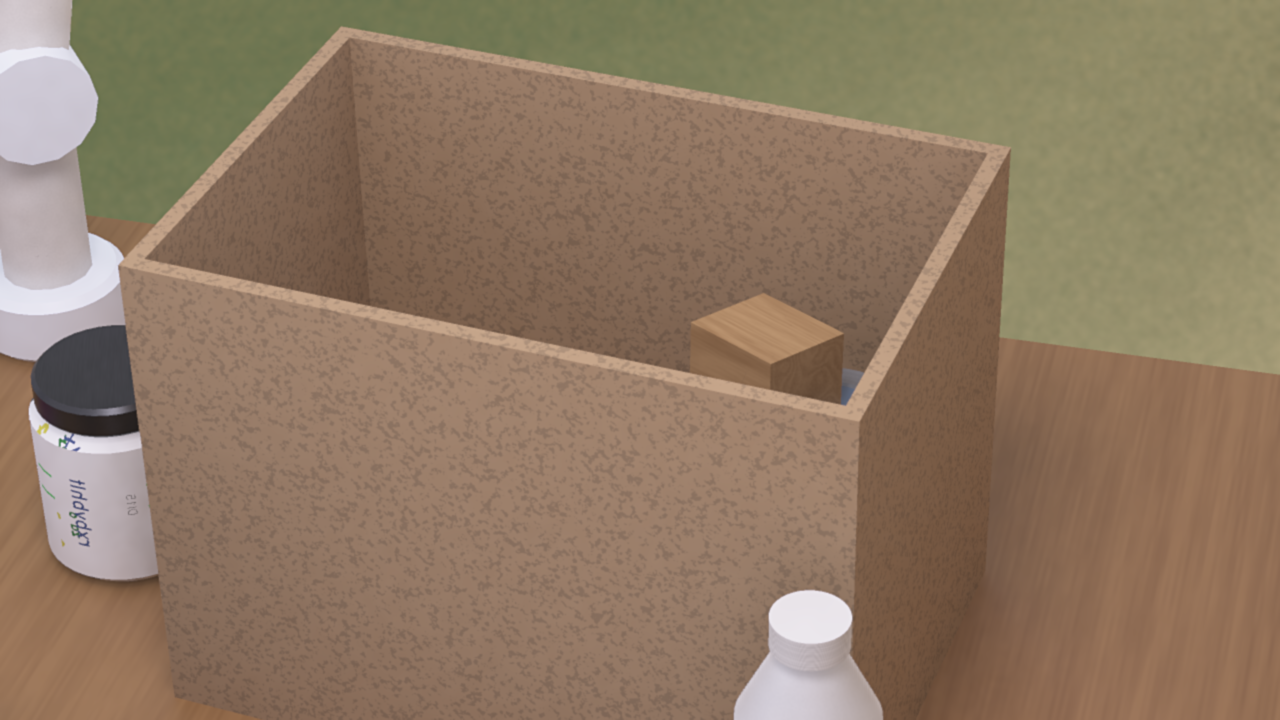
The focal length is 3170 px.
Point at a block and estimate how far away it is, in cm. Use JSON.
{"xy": [769, 349], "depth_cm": 127.0}
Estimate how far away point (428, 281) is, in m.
1.426
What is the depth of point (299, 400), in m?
1.226
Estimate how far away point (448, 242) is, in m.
1.409
